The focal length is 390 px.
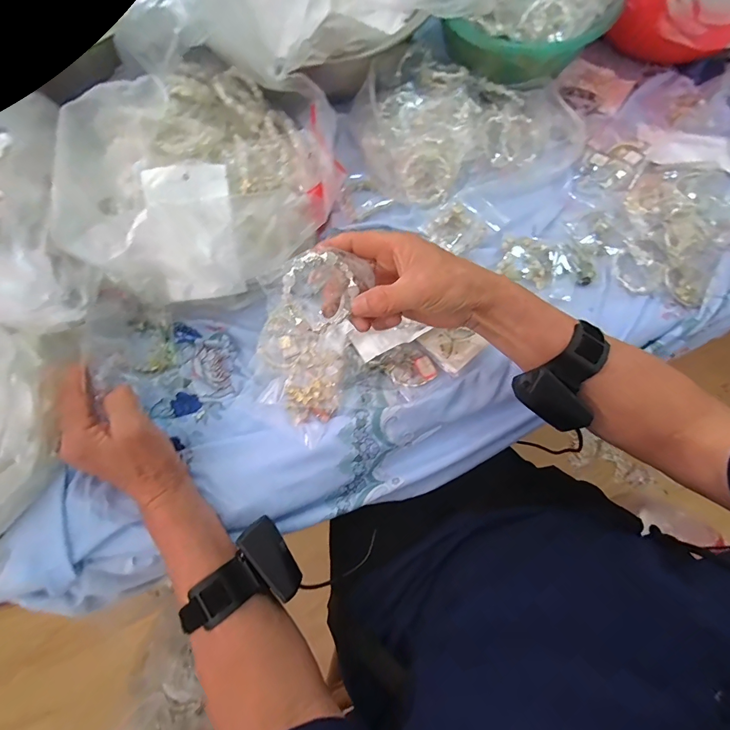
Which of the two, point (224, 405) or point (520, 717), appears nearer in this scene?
point (520, 717)

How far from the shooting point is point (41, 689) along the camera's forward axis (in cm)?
112.1

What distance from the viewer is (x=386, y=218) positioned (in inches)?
18.38

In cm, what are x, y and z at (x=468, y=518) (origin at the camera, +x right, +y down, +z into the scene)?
(12.1, 18.0, 45.1)

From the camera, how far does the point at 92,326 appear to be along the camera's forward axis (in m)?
0.348

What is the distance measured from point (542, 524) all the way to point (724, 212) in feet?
1.421

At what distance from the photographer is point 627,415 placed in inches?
13.29

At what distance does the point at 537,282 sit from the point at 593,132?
0.823 ft

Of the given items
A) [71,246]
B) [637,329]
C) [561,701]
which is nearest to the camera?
[561,701]

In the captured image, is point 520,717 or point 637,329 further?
point 637,329

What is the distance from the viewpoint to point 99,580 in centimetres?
36.3

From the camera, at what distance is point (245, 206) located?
387mm

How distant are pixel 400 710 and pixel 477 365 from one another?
296 mm

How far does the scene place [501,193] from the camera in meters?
0.479

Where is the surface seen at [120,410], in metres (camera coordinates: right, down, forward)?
(-0.204, 0.038, 0.322)

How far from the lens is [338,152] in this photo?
0.520 metres

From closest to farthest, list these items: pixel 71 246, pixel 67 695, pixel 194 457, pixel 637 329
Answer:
pixel 71 246, pixel 194 457, pixel 637 329, pixel 67 695

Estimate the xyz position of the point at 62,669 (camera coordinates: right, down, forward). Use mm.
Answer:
(-913, 919, 1164)

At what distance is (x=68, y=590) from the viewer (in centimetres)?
35.0

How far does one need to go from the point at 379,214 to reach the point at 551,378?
0.922 feet

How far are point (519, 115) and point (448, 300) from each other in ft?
1.163

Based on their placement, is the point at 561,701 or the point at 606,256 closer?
the point at 561,701

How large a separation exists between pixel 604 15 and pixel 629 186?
0.634ft
